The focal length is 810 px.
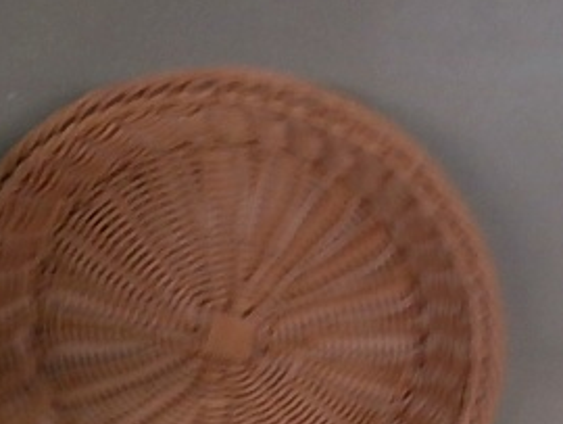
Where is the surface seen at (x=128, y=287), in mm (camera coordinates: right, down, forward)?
(-84, 43, 458)

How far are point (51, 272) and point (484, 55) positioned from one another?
264 mm

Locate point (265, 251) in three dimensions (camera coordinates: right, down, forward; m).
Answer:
(-0.008, 0.023, 0.451)

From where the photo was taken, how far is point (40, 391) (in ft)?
1.518

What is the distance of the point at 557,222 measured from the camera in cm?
45.9

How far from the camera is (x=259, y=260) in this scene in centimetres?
45.3

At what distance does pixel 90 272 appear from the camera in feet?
1.495

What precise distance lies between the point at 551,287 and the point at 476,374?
0.083 m

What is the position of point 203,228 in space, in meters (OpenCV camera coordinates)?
(-0.042, 0.010, 0.450)

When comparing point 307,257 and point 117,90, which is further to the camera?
point 307,257

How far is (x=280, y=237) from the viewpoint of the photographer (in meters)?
0.450

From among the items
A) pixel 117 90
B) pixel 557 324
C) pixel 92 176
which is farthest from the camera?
pixel 557 324

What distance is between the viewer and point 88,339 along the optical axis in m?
0.463

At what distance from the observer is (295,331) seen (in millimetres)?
460

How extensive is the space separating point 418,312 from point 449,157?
0.292ft

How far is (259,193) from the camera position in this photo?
44.6 cm

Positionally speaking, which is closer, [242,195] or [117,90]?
[117,90]

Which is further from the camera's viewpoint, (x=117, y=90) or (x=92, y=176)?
(x=92, y=176)

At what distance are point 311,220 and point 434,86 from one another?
100 millimetres

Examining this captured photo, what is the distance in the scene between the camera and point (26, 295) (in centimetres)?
44.8

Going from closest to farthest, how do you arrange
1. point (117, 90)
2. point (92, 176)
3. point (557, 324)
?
point (117, 90), point (92, 176), point (557, 324)

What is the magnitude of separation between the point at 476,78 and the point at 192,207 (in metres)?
0.171

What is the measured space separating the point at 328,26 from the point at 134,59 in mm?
105
